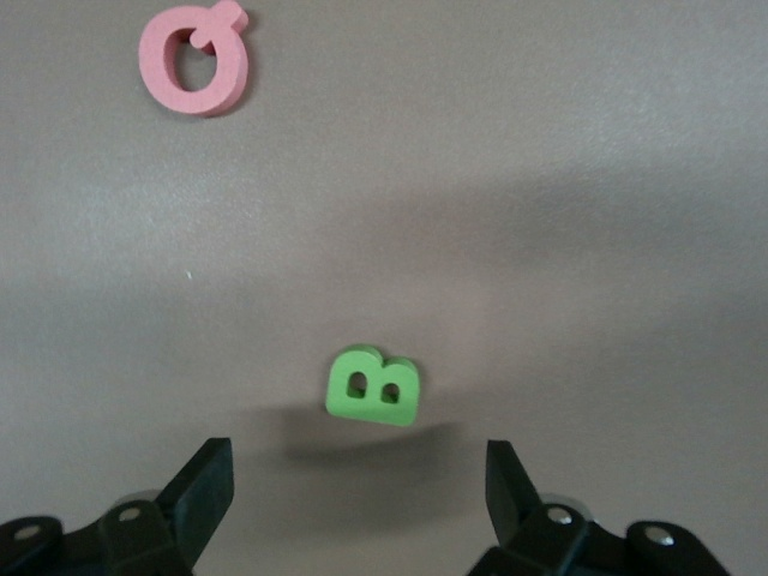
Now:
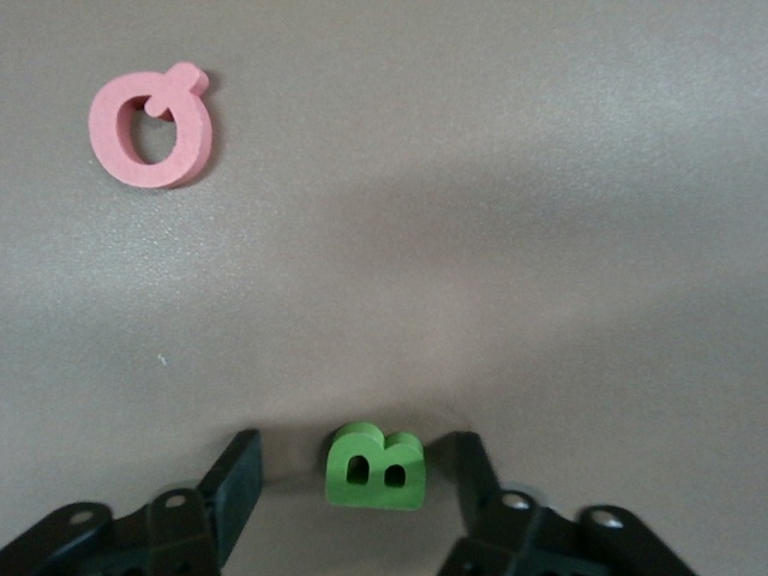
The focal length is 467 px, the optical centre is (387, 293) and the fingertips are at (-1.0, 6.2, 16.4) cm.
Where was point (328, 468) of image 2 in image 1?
[330, 381]
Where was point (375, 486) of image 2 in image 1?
[371, 401]
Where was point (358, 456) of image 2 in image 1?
[358, 372]
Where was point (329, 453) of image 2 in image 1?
[332, 367]
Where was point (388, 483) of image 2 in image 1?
[383, 399]
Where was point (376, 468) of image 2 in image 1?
[373, 384]
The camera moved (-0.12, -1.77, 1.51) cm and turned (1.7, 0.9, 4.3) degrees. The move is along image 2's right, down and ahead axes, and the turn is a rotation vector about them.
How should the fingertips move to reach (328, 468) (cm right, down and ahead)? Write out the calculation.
Match in image 1: (330, 381)
Lens distortion: small
With the camera's turn undone = (330, 381) rotated by (-1.7, -0.9, -4.3) degrees = (330, 400)
Disparity in y = 400 - 468 = -68 px
Pixels from centre = 400 - 293 = 107 px
Depth = (focal length * move down - pixels from centre * move ahead) / disparity = (467 * (-1.77) - 107 * 1.51) / (-68) = (-826.59 - 161.57) / (-68) = -988.16 / (-68) = 14.5 cm
Right of the camera = (x - centre x) * depth / focal length = (328 - 387) * 14.5 / 467 = -1.8 cm
Down from the camera = (y - centre y) * depth / focal length = (468 - 293) * 14.5 / 467 = 5.4 cm
From the fingertips = (right, down, depth) - fingertips = (-1.8, 5.4, 14.5) - (-1.0, 6.2, 16.4) = (-0.8, -0.8, -1.9) cm
Is that point where the fingertips would close? yes
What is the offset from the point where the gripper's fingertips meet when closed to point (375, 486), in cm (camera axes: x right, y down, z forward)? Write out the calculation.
Match in image 1: (371, 401)
Lens distortion: small
With the camera's turn undone = (371, 401) rotated by (-1.7, -0.9, -4.3) degrees = (372, 417)
Disparity in y = 417 - 486 = -69 px
Pixels from centre = 417 - 293 = 124 px
Depth = (focal length * move down - pixels from centre * move ahead) / disparity = (467 * (-1.77) - 124 * 1.51) / (-69) = (-826.59 - 187.24) / (-69) = -1013.83 / (-69) = 14.7 cm
Right of the camera = (x - centre x) * depth / focal length = (375 - 387) * 14.7 / 467 = -0.4 cm
Down from the camera = (y - centre y) * depth / focal length = (486 - 293) * 14.7 / 467 = 6.1 cm
From the fingertips = (right, down, depth) - fingertips = (-0.4, 6.1, 14.7) - (-1.0, 6.2, 16.4) = (0.6, -0.1, -1.7) cm
Is that point where the fingertips would close? yes
